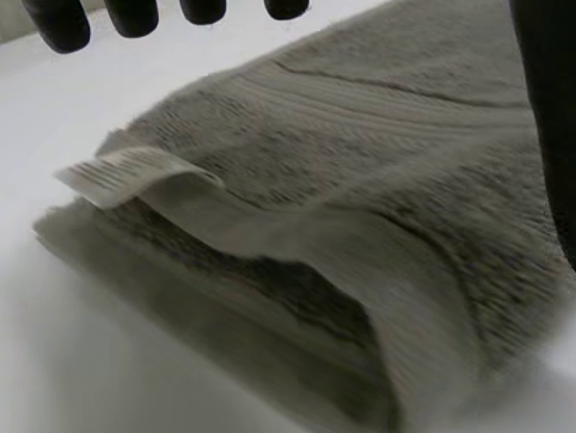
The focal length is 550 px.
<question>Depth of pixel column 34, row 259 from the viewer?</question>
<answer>It's 20.9cm away.</answer>
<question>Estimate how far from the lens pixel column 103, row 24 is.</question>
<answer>About 55.5cm from the camera.</answer>
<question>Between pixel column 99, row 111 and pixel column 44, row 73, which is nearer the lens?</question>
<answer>The nearer one is pixel column 99, row 111.</answer>
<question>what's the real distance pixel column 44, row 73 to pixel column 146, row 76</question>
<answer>Just about 11.6cm.</answer>
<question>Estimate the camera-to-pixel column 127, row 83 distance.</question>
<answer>Estimated at 36.7cm.</answer>
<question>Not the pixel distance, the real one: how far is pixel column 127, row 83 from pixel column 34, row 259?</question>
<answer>Approximately 19.1cm.</answer>
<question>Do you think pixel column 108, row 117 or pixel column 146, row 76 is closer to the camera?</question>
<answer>Pixel column 108, row 117 is closer to the camera.</answer>
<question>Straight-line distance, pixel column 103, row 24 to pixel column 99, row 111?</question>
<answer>27.0cm</answer>
